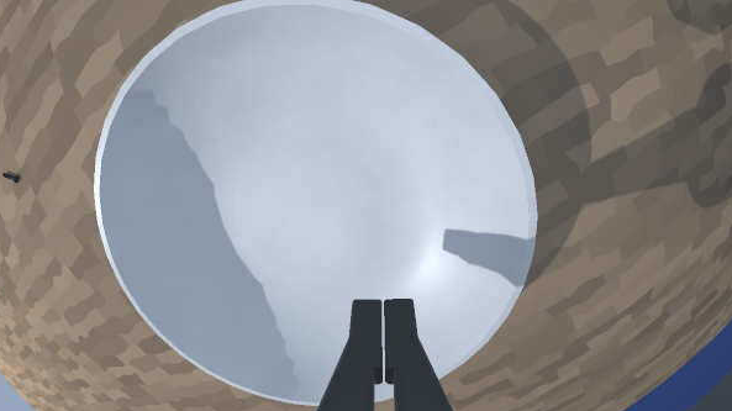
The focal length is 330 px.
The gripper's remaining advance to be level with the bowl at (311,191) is 0.037 m.
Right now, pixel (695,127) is 0.196 m from the gripper tips.
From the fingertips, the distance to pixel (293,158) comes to 0.064 m.
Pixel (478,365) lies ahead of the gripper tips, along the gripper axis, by 0.040 m.
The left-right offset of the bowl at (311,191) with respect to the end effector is 0.027 m to the left.
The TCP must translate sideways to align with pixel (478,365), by 0.058 m to the right.
